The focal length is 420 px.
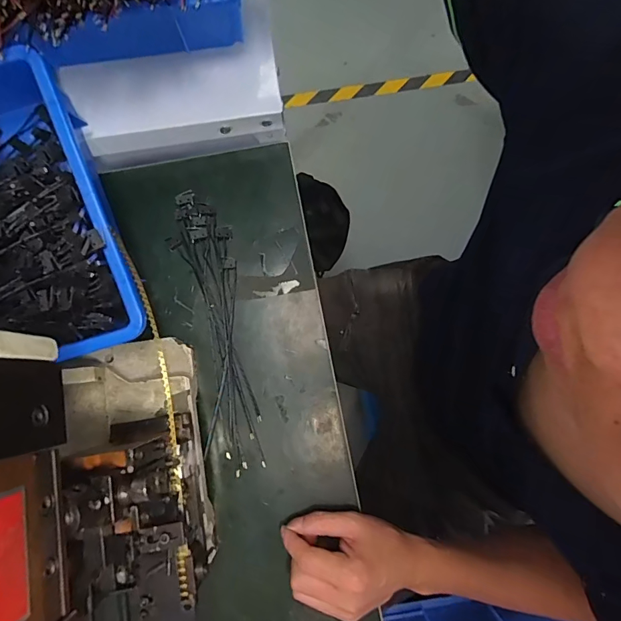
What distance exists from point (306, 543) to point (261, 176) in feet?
1.365

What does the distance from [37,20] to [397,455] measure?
0.679 meters

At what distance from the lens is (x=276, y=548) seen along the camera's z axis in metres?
0.442

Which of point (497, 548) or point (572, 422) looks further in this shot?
point (497, 548)

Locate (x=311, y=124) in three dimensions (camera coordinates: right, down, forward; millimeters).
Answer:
(3, -582, 1309)

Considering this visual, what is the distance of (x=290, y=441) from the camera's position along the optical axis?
0.459 metres

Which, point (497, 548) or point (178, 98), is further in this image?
point (497, 548)

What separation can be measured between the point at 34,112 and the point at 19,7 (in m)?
0.113

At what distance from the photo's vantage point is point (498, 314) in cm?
60.3

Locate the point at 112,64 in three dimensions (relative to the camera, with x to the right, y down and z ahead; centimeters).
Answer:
(-22.4, -27.8, 47.2)

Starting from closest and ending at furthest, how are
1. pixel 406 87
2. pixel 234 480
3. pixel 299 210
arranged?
pixel 234 480
pixel 299 210
pixel 406 87

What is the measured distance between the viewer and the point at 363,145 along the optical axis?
1.355 meters

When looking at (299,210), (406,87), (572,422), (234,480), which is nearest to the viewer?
(572,422)

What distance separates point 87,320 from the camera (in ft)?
1.351

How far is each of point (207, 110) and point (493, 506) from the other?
63.2cm

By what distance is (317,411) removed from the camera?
1.531 feet

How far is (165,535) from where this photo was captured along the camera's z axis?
1.123ft

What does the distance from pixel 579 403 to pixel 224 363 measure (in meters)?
0.339

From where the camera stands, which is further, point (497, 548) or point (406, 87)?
point (406, 87)

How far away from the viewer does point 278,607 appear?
17.04 inches

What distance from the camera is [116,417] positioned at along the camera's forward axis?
16.94 inches

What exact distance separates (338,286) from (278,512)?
361 mm

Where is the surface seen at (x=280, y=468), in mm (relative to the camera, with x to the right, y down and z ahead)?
(-33, 172, 455)
